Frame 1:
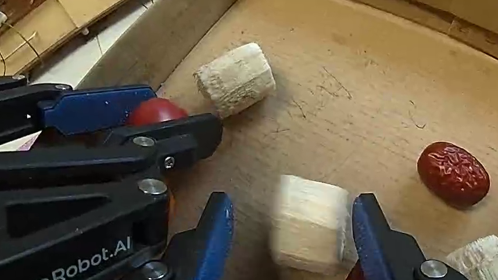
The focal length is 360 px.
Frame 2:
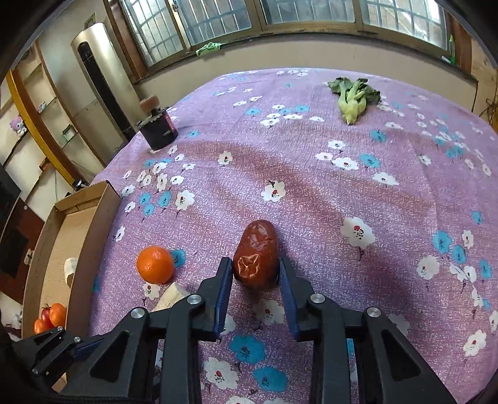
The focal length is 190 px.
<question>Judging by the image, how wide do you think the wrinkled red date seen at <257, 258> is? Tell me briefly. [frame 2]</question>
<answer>Approximately 0.028m.</answer>
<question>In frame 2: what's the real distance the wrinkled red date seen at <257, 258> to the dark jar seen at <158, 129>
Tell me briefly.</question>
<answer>~0.276m</answer>
